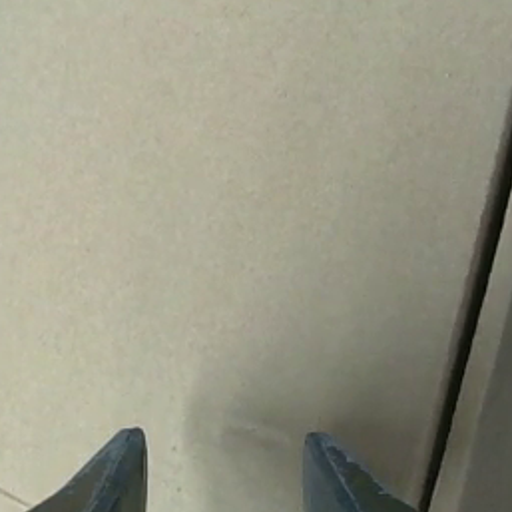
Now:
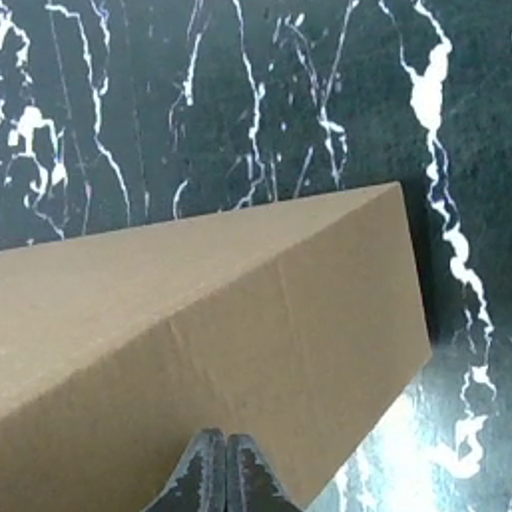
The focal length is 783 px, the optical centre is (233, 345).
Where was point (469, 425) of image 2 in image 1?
hidden
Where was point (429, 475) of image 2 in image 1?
hidden
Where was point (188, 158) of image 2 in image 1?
out of view
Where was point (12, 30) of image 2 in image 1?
out of view
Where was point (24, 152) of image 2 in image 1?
out of view
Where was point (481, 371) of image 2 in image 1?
out of view
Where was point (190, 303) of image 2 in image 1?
out of view
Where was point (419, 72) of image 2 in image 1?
out of view
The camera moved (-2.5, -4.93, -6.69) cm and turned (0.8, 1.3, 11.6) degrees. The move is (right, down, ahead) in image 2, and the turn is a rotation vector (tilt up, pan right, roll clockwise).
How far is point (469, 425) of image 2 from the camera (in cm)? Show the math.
In image 1: hidden, so can't triangulate
Depth ≈ 27.1 cm
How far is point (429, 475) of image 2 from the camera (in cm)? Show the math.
In image 1: hidden, so can't triangulate
Depth ≈ 28.1 cm
